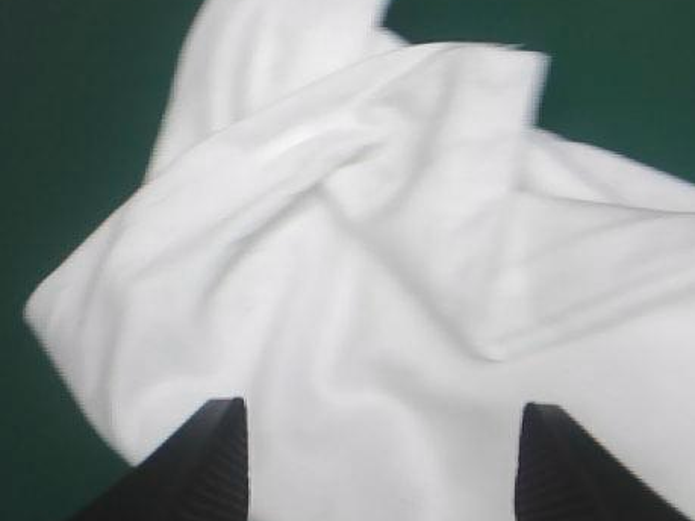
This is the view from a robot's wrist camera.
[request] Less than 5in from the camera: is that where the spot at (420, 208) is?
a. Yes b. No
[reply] b.
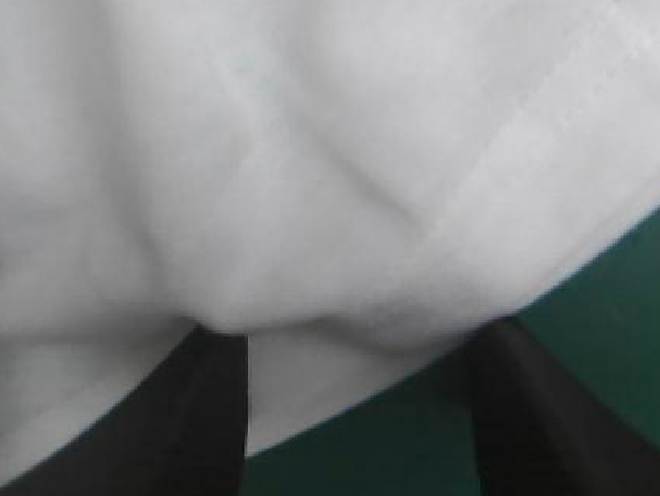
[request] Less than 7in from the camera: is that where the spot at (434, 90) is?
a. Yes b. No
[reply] a.
